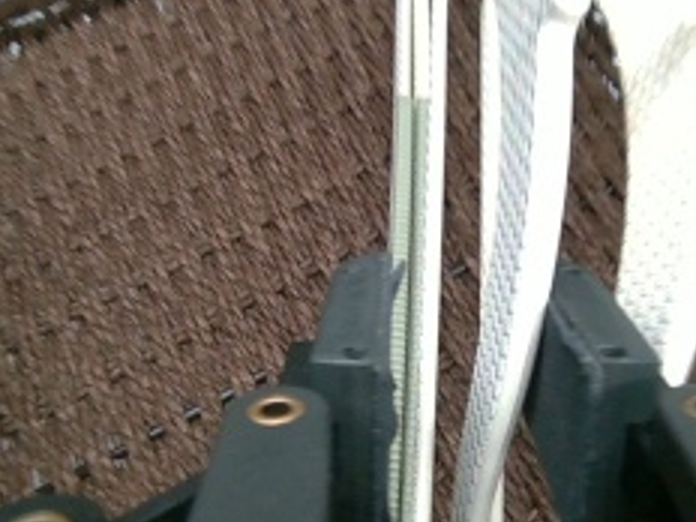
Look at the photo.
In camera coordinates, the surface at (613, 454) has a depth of seven centimetres.
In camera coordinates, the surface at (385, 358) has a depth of eight centimetres.
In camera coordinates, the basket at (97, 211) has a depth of twenty-four centimetres.
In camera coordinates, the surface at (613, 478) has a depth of seven centimetres.
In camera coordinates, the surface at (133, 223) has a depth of twenty-four centimetres.
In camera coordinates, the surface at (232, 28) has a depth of twenty-seven centimetres.
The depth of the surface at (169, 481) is twenty centimetres.
